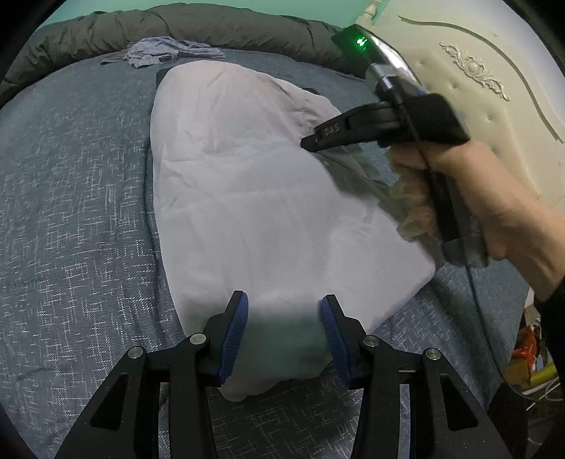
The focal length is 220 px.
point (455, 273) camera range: 24.5 cm
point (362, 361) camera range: 7.3 cm
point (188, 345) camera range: 7.2 cm
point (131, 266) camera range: 12.4 cm
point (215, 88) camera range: 17.9 cm
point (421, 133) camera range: 11.5 cm
